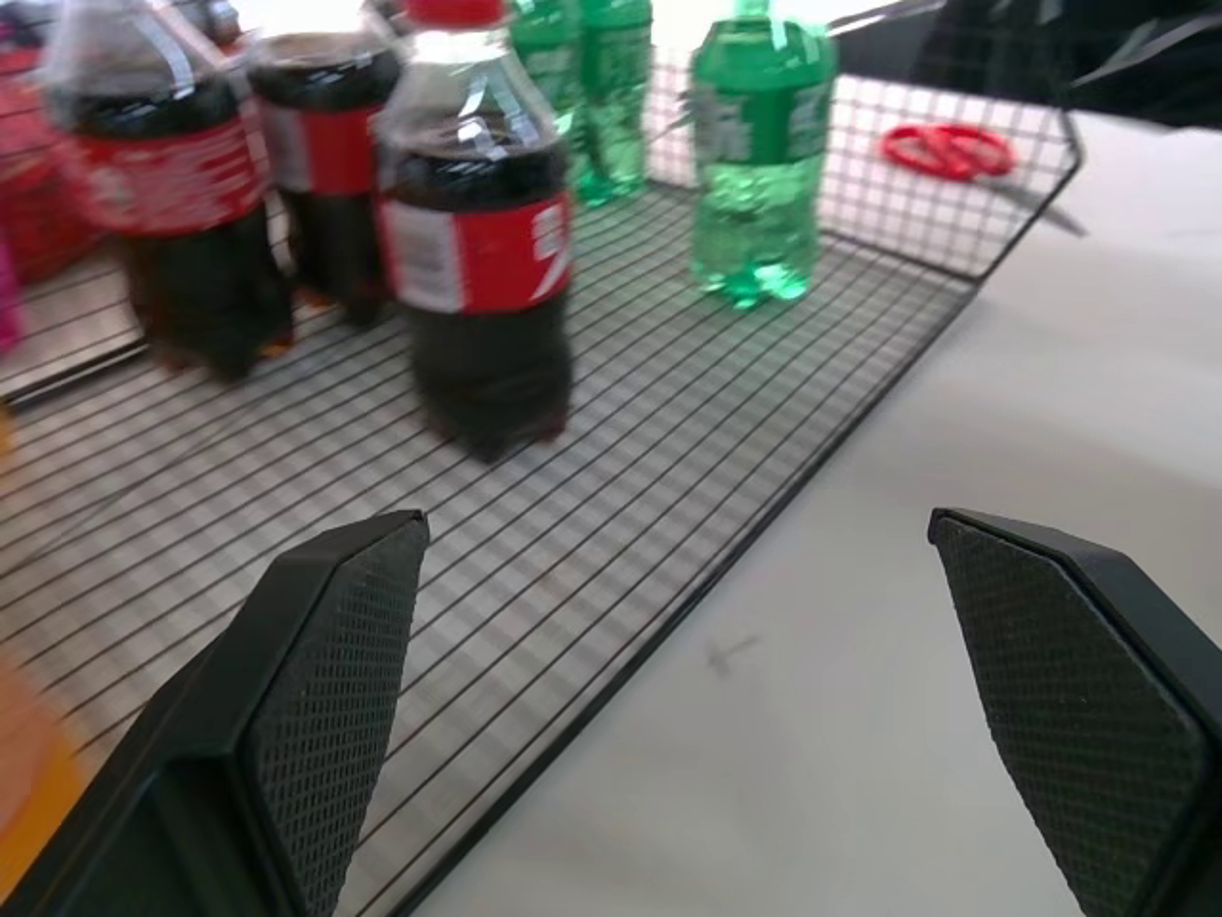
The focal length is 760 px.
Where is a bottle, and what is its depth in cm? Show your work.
Location: (478, 214)
Edge pixels: (385, 234), (570, 225)
Apparent size = √((570 − 385)² + (234 − 225)²) = 185 px
Physical size ≈ 5.6 cm
Distance from the camera = focal length × physical size ÷ apparent size = 760 × 5.6 ÷ 185 = 23.0 cm
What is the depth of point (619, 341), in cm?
34.3
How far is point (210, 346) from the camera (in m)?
0.291
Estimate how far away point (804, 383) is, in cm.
32.2
